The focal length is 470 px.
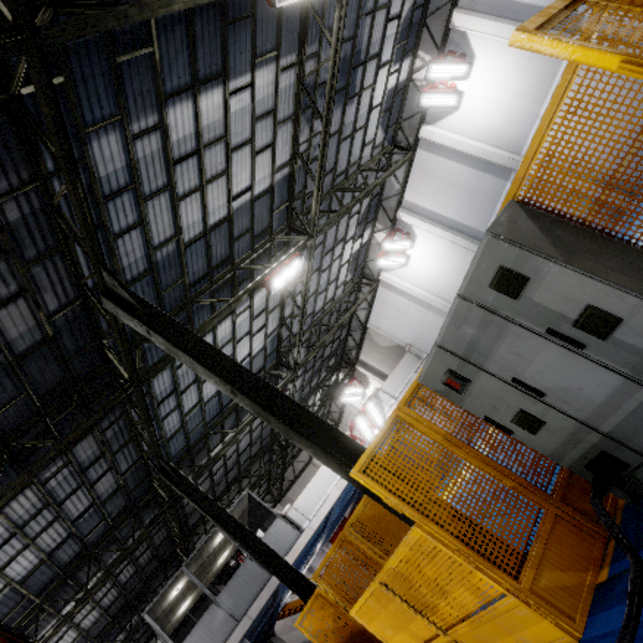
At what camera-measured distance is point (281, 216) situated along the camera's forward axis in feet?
50.6

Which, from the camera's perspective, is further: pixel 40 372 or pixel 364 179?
pixel 364 179

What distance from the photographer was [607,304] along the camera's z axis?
3708mm

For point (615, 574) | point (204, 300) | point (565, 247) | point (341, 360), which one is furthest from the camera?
point (341, 360)

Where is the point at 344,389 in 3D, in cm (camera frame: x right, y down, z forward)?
(135, 445, 3152)

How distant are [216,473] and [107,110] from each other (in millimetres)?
17836

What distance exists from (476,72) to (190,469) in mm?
18711

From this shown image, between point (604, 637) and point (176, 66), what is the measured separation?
405 inches

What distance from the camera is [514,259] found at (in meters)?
3.89

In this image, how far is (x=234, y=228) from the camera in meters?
13.4

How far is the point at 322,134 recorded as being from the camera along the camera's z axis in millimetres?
13031

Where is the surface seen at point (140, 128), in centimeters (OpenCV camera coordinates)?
(-359, -382, 886)

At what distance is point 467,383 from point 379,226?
63.8 ft

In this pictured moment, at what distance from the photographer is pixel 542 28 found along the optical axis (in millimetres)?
2019

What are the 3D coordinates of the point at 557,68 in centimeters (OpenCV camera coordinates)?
(752, -823, 1592)

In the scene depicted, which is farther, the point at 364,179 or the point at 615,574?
the point at 364,179

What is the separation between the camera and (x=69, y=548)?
14.2 m

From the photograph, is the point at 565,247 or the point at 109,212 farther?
the point at 109,212

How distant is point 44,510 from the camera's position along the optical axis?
1215cm

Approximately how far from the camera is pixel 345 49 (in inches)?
545

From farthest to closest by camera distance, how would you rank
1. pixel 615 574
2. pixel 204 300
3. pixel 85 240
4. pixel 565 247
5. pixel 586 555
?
pixel 204 300 → pixel 85 240 → pixel 586 555 → pixel 615 574 → pixel 565 247

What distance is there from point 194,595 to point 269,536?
591cm

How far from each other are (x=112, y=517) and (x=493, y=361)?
15.4 meters
